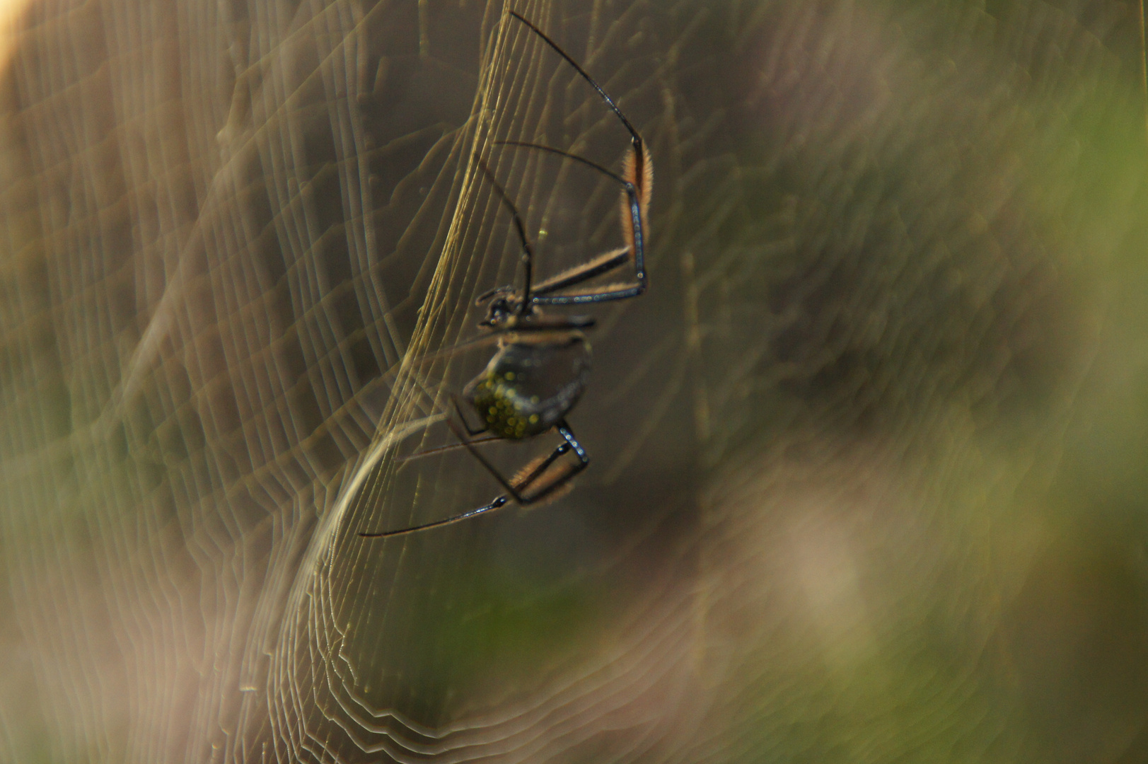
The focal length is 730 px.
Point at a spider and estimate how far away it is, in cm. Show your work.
Pixel: (538, 337)
Edge pixels: (488, 511), (612, 102)
Size in the image = √((612 - 488)² + (511 - 102)²) = 427 px
Actual size ≈ 7.3 cm
Distance from the camera = focal length × actual size / size in the image = 730 × 7.3 / 427 = 12.5 cm
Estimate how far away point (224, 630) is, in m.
0.140
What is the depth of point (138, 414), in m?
0.117
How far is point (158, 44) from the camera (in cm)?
9.7
